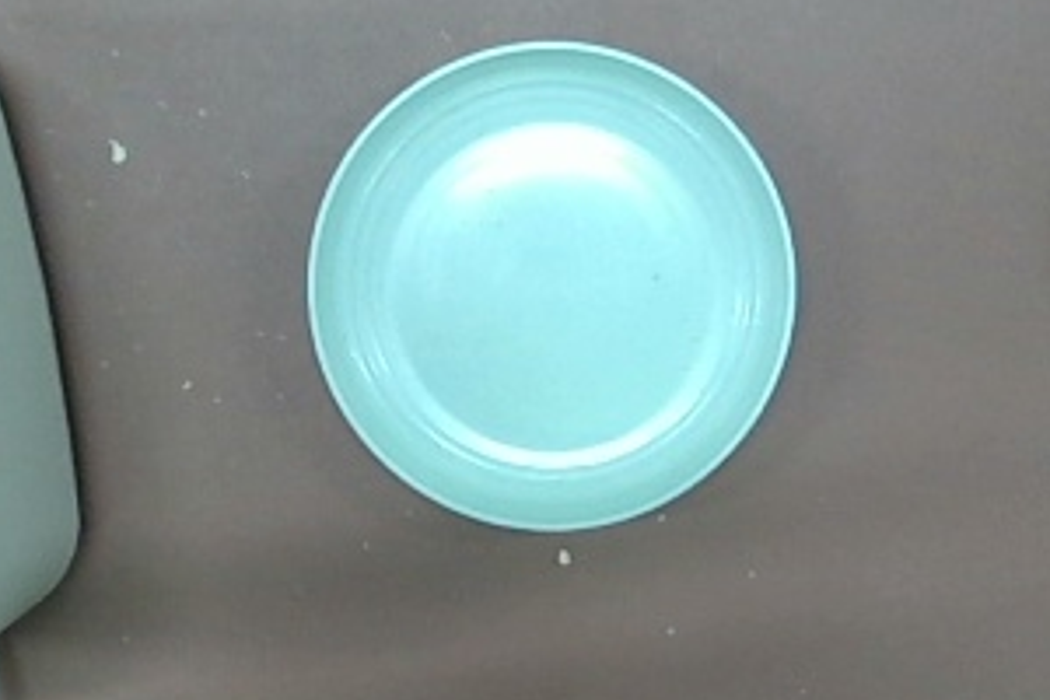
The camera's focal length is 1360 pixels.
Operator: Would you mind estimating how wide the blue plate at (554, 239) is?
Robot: 19.8cm
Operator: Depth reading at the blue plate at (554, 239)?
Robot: 56.6cm
